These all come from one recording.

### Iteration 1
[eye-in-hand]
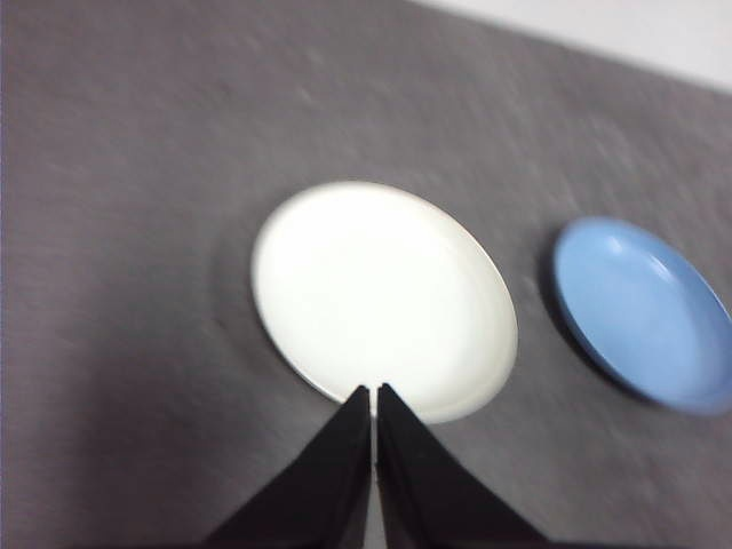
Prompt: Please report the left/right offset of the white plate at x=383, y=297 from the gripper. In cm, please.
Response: right by 0.6 cm


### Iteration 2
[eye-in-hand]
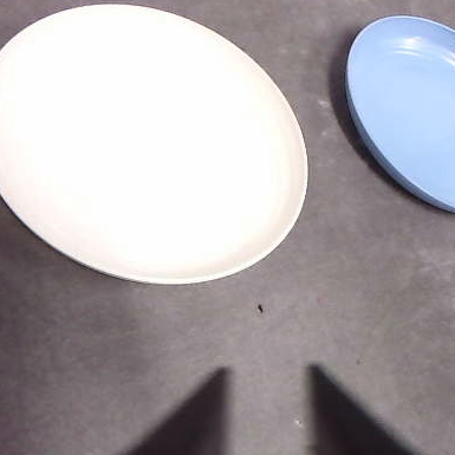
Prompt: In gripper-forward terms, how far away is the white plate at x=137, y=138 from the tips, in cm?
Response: 25.2 cm


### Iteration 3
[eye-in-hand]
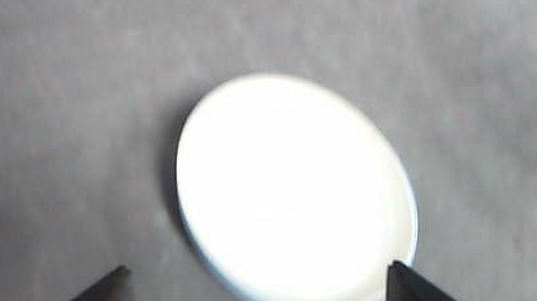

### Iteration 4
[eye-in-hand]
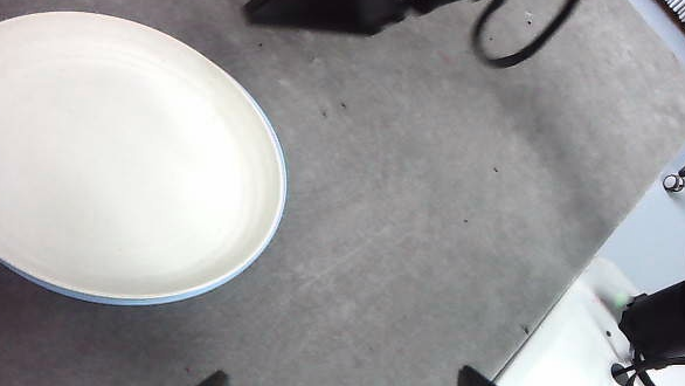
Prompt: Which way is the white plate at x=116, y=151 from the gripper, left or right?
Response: left

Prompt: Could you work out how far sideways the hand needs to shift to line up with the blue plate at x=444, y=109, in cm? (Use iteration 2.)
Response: right by 15.8 cm

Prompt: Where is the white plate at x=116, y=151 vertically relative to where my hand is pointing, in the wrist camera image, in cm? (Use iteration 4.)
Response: up by 1.9 cm

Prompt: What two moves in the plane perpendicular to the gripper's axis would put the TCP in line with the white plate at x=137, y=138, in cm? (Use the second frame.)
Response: left by 8.8 cm, then up by 1.7 cm

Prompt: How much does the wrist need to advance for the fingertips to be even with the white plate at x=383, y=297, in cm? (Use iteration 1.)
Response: 26.4 cm

